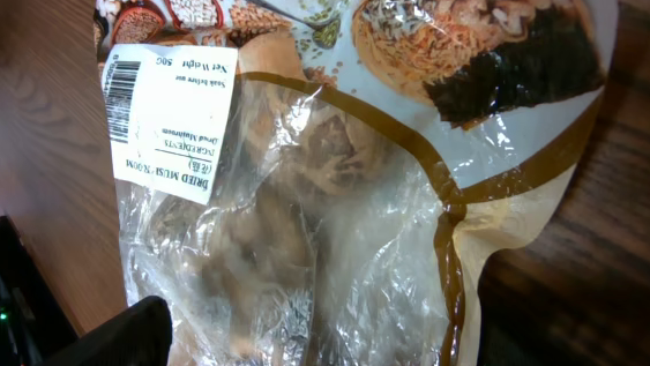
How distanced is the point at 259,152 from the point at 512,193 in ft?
0.19

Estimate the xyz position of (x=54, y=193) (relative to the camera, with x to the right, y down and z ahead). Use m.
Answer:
(-0.215, 0.008, 0.292)

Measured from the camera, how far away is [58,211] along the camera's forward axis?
11.70 inches

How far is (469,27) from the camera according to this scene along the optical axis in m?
0.07

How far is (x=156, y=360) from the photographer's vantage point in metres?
0.09

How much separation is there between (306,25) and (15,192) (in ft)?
1.40

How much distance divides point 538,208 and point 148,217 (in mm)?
109

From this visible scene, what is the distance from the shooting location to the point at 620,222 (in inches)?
2.93

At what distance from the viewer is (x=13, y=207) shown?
39.1 cm

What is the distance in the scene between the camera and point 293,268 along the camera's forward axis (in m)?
0.10

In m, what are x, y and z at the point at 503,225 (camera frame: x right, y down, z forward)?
(0.036, 0.009, 0.076)

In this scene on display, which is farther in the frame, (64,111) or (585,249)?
(64,111)

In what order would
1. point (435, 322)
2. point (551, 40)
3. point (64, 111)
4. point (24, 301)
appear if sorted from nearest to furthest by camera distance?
1. point (551, 40)
2. point (435, 322)
3. point (64, 111)
4. point (24, 301)

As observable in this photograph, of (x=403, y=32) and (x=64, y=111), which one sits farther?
(x=64, y=111)

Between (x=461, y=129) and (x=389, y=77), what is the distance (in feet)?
0.06

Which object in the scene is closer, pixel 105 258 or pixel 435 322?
pixel 435 322

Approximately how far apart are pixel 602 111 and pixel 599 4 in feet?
0.07

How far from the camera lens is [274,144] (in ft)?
0.30

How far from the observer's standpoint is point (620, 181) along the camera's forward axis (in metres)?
0.07

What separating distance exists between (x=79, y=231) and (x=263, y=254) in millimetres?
240

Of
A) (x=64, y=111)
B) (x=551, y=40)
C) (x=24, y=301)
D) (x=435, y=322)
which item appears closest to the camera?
(x=551, y=40)

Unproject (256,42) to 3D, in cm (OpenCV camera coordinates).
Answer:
(-1.7, -3.5, 9.2)

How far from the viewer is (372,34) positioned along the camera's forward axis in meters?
0.08
